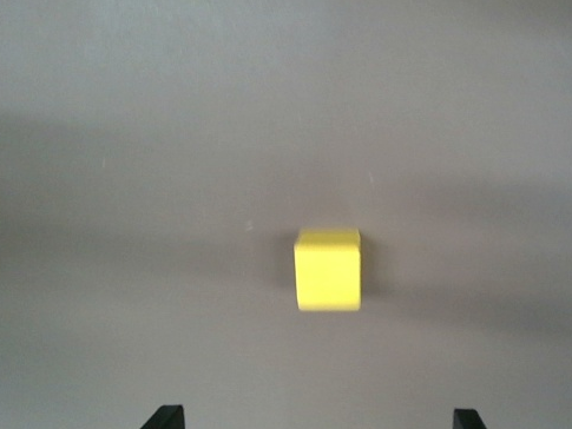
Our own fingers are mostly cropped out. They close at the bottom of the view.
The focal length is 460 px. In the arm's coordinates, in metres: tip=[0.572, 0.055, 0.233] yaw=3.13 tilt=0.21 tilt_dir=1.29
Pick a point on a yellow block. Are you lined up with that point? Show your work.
Yellow block: at (328, 255)
Going straight down, the gripper lands at: (350, 253)
Error right in the picture ~ -0.017 m
Error up in the picture ~ -0.002 m
Picture right, in the arm's axes = (cos(yaw), sin(yaw)) = (cos(3.13), sin(3.13)) = (-1.000, 0.012)
Picture up, in the arm's axes = (-sin(yaw), cos(yaw)) = (-0.012, -1.000)
Move = error right * picture right + error up * picture up = -0.017 * (-1.000, 0.012) + (-0.002) * (-0.012, -1.000) = (0.017, 0.002) m
Target = tip + move = (0.572, 0.055) + (0.017, 0.002) = (0.589, 0.057) m
Length of the move = sqrt(0.017**2 + 0.002**2) = 0.017 m
Lined up (within 0.02 m)? 0.017 < 0.02, so yes
